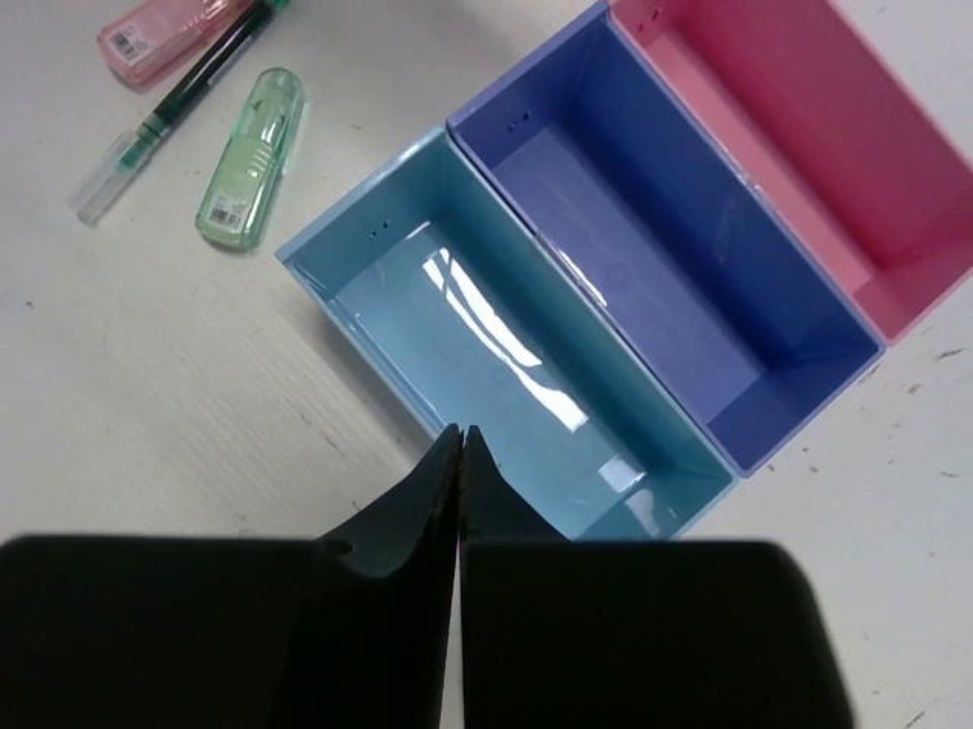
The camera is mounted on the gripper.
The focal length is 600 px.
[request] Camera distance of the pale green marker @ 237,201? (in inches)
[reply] 10.4 inches
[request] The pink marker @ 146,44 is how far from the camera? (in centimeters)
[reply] 26.4 centimeters
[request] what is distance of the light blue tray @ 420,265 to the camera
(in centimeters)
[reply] 27.7 centimeters
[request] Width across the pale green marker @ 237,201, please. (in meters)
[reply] 0.025 meters
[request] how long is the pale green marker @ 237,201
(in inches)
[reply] 3.4 inches
